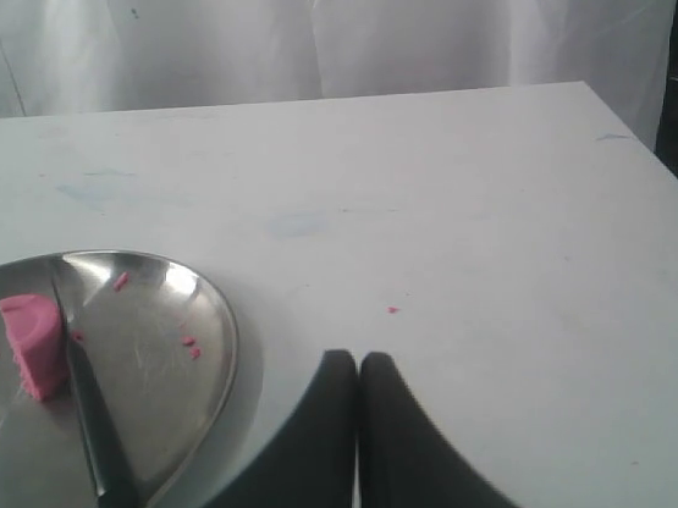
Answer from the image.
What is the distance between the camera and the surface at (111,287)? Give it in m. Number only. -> 0.427
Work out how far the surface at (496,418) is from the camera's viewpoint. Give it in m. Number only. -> 0.312
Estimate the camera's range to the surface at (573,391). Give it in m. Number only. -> 0.323
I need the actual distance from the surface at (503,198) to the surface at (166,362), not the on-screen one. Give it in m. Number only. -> 0.290
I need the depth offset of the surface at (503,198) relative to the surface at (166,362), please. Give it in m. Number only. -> 0.125
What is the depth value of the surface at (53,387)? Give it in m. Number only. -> 0.354
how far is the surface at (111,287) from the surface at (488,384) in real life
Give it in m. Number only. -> 0.263
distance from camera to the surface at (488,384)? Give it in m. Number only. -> 0.332
